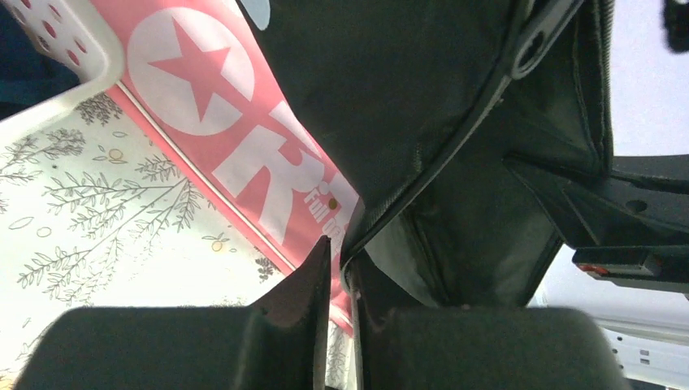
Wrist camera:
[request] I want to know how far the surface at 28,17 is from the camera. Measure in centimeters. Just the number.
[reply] 17.2
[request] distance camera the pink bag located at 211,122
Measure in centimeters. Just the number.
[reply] 26.7
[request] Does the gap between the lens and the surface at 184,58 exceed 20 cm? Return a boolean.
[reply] true
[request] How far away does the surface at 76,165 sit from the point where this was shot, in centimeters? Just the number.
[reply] 21.8
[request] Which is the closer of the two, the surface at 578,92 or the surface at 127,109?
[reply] surface at 578,92
